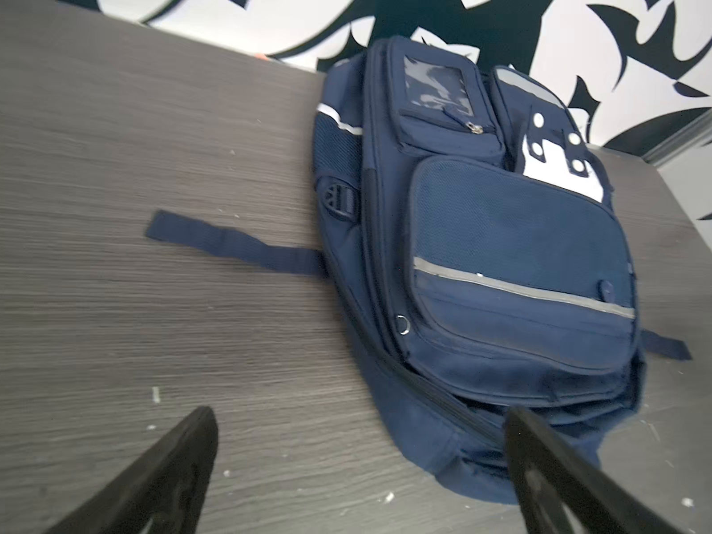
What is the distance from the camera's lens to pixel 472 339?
0.717 feet

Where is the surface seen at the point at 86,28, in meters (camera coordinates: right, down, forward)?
(-0.293, -0.242, 0.313)

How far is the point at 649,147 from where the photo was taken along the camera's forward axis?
67.3 centimetres

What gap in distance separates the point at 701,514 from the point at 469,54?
579 millimetres

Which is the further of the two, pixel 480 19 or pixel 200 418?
pixel 480 19

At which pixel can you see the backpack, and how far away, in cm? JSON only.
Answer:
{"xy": [496, 254], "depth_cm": 24.6}

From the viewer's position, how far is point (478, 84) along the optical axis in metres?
0.348

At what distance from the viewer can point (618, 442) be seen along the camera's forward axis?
12.14 inches

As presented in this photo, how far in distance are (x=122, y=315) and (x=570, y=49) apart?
0.671 m

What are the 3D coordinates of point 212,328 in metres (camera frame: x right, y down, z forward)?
(-0.109, 0.043, 0.227)

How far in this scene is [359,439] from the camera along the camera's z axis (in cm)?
22.9

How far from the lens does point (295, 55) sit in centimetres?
41.6

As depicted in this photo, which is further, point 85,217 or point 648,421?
point 648,421

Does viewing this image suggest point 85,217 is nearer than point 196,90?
Yes

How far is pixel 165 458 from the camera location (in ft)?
0.255

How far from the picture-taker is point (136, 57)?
319 mm

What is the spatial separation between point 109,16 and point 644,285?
0.775 m

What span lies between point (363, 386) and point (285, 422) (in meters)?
0.066
